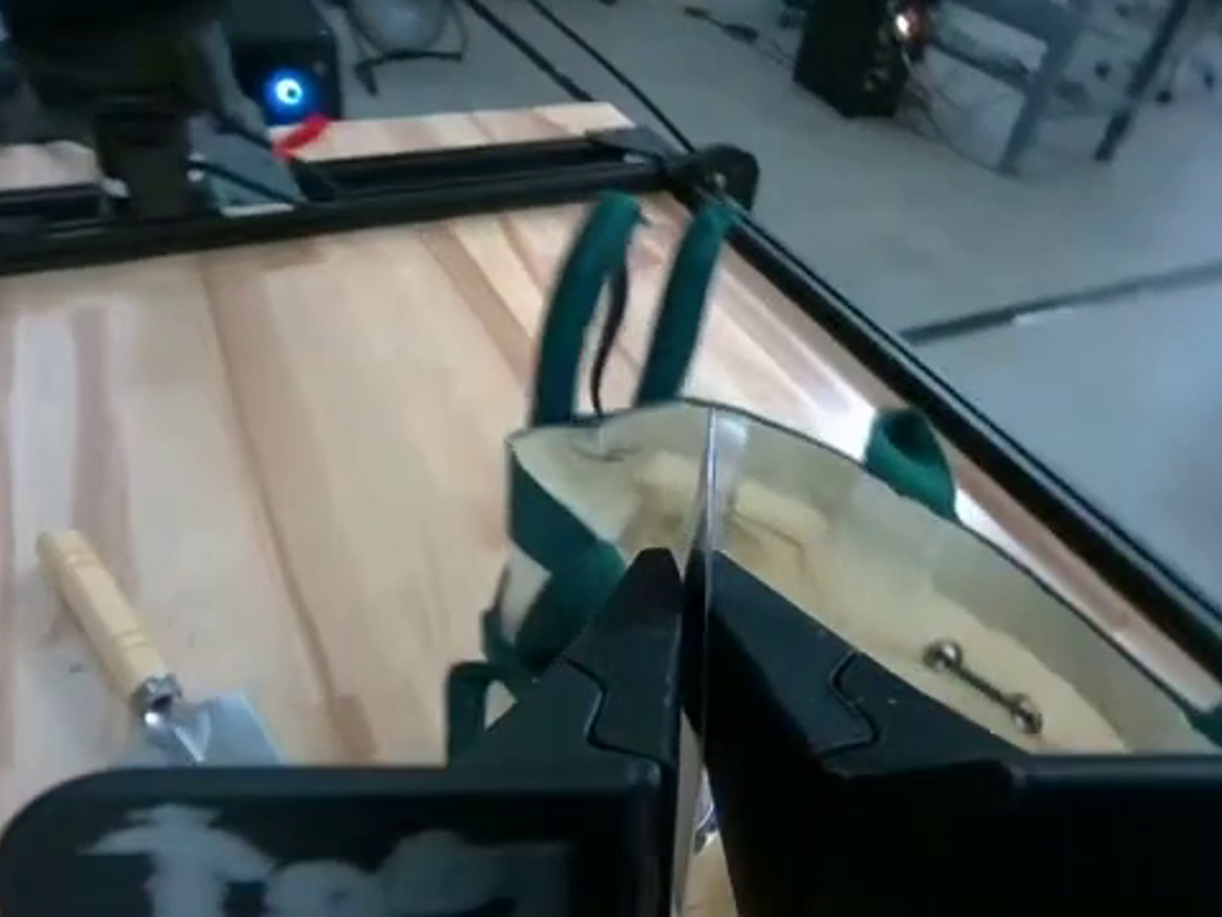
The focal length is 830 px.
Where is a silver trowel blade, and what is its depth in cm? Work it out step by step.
Location: (212, 729)
Opposite edges: (141, 729), (266, 729)
Size in the image = 266 - 141 = 125 px
Actual size ≈ 4.2 cm
Depth = focal length × actual size / size in the image = 830 × 4.2 / 125 = 27.9 cm
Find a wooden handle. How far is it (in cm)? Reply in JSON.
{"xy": [110, 622], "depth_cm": 31.0}
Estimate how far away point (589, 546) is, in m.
0.186
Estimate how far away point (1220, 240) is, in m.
2.763
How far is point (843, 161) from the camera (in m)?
2.910
